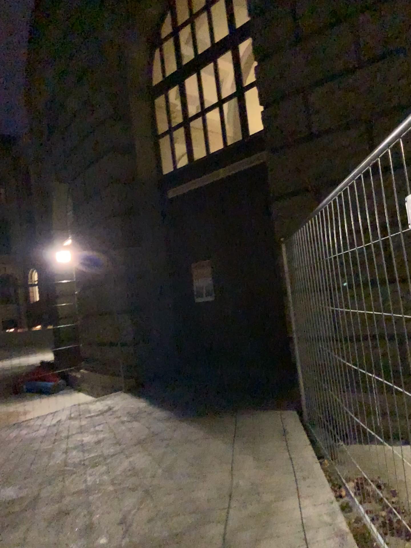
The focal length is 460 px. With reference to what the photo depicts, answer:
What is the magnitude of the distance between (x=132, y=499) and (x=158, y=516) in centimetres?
34

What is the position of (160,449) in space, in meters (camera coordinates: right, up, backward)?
(-0.38, -1.56, -3.92)

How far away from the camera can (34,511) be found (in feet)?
10.1

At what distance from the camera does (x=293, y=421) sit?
166 inches

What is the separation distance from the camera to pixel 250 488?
119 inches

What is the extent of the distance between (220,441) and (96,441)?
1284 millimetres

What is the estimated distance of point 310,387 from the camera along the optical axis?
3.72 meters

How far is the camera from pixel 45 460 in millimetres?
4082

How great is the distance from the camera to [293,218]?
185 inches

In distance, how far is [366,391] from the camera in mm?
2113

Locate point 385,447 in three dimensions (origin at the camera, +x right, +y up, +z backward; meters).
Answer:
(0.78, -0.77, -1.97)

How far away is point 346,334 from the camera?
2328 millimetres

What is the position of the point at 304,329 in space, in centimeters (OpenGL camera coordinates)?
(83, -52, -382)

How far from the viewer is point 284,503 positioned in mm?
2771
